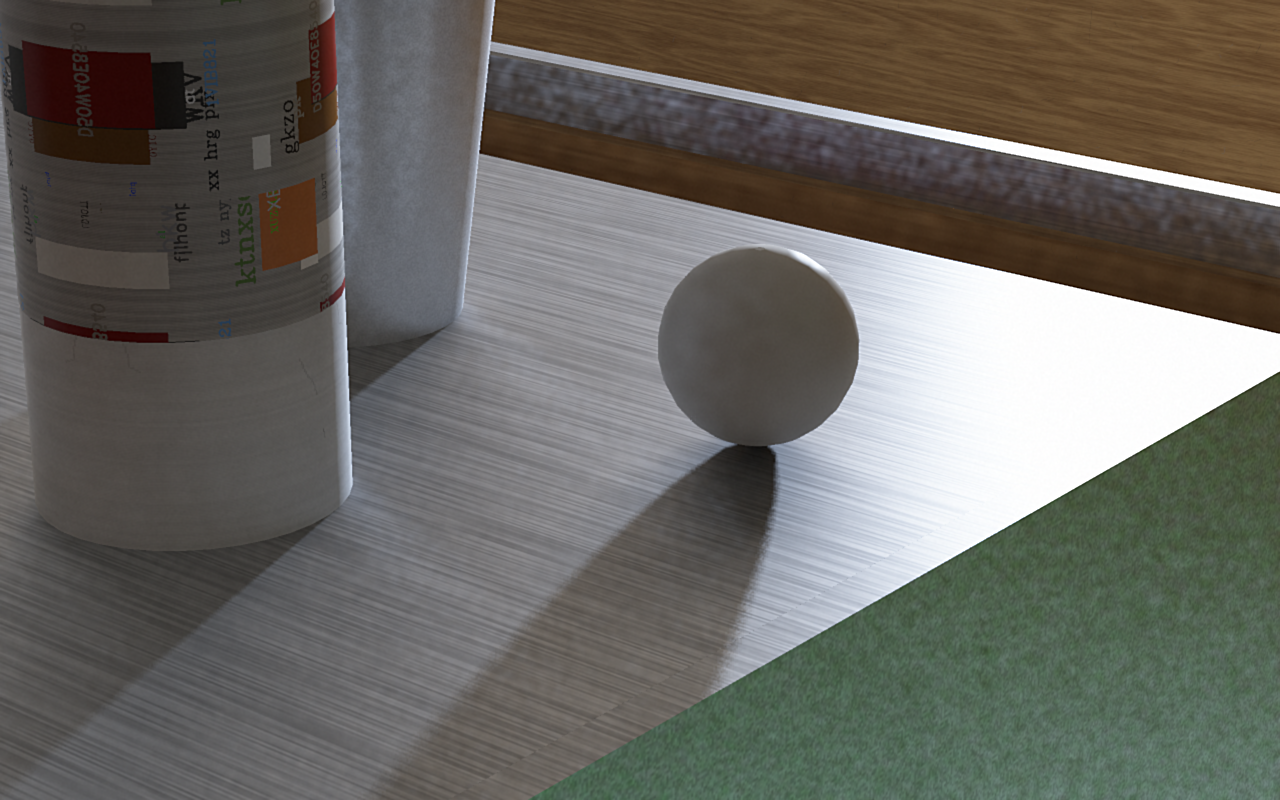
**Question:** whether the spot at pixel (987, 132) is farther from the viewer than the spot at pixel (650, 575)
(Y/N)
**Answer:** Y

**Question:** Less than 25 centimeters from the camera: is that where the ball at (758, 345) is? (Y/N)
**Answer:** N

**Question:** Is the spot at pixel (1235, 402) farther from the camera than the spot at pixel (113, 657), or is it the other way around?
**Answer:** the spot at pixel (1235, 402)

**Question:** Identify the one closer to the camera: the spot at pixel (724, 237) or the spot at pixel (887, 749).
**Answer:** the spot at pixel (887, 749)

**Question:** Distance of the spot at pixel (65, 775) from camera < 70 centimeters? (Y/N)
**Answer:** Y

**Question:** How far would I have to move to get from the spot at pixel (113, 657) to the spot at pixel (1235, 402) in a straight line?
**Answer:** 24.5 centimeters

